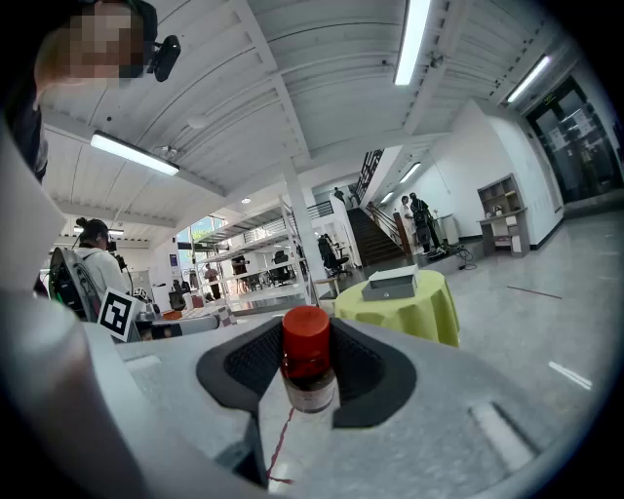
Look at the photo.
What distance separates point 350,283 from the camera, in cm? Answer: 287.2 centimetres
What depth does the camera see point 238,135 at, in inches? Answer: 66.1 inches
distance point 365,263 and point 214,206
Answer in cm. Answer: 415.4 centimetres
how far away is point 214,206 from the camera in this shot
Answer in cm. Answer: 293.1 centimetres
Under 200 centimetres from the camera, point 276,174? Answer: No
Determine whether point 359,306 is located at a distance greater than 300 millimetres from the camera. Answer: Yes
